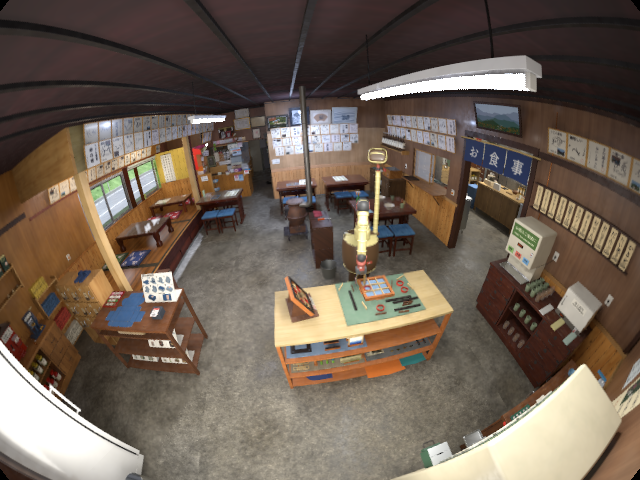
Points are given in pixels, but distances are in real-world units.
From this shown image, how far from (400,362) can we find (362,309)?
0.888 meters

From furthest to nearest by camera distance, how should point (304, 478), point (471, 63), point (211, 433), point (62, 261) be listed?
1. point (62, 261)
2. point (211, 433)
3. point (304, 478)
4. point (471, 63)

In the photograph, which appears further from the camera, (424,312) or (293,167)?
(293,167)

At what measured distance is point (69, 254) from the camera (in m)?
2.395

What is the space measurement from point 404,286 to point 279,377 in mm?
1572

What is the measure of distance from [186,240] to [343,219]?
3535 mm

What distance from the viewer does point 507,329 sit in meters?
2.152

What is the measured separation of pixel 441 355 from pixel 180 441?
288.7cm

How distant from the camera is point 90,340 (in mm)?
2234

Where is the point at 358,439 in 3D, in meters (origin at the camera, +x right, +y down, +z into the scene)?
(0.336, 1.742, 1.535)

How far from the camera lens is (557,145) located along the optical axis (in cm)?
147.4

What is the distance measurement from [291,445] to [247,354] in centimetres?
117.8

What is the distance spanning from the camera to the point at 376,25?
0.881m

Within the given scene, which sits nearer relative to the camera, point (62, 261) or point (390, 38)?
point (390, 38)

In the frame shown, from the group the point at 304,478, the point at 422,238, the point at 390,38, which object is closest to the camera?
the point at 390,38

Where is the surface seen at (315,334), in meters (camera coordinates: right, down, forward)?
(-0.034, 0.720, 1.709)

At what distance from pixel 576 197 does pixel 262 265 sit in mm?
4557

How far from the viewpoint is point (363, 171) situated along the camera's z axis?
265.79 inches

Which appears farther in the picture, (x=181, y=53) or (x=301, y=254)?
(x=301, y=254)

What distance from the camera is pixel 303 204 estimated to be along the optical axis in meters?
4.325

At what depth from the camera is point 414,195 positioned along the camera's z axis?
5.208m

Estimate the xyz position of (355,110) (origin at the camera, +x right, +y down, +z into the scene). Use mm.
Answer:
(962, -3509, 5718)

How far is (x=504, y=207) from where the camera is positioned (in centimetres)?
443.4
